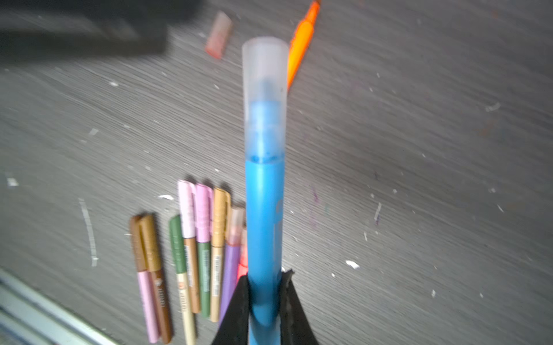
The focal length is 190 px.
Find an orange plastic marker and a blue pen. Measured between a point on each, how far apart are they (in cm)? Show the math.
Orange plastic marker: pixel (304, 31), depth ≈ 18.3 cm
Blue pen: pixel (263, 51), depth ≈ 5.7 cm
Difference across the image ≈ 9.9 cm
Depth difference = 18.3 - 5.7 = 12.6 cm
Straight-line distance = √(difference across the image² + depth difference²) = √(9.9² + 12.6²) = 16.0 cm
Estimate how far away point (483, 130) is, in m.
0.18
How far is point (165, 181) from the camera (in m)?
0.22
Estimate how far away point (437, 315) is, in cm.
19.3
